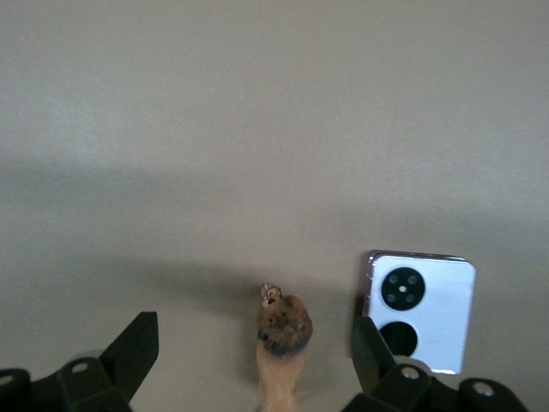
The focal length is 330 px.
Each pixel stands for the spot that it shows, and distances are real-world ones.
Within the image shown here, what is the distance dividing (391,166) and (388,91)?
0.171ft

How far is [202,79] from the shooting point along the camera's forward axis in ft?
0.748

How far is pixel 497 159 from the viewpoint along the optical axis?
0.233 m

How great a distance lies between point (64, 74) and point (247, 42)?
0.128 meters

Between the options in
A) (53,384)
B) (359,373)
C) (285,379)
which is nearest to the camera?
(53,384)

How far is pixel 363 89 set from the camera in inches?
9.00

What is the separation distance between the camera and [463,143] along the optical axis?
0.232 m

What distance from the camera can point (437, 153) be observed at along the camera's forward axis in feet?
0.763

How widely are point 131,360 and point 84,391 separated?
30 mm

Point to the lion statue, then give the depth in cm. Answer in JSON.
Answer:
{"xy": [283, 339], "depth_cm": 17.9}

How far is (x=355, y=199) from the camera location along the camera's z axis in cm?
23.5

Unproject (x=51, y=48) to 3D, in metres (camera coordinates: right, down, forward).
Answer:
(-0.156, -0.111, 0.227)

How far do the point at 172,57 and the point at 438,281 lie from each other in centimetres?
23.9

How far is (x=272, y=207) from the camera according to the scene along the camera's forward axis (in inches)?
9.30

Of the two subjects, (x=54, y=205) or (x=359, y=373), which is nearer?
(x=359, y=373)

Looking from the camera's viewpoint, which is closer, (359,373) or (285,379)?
(359,373)

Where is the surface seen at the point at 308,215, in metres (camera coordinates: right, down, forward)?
(0.022, 0.004, 0.237)

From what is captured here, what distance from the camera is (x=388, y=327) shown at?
230mm
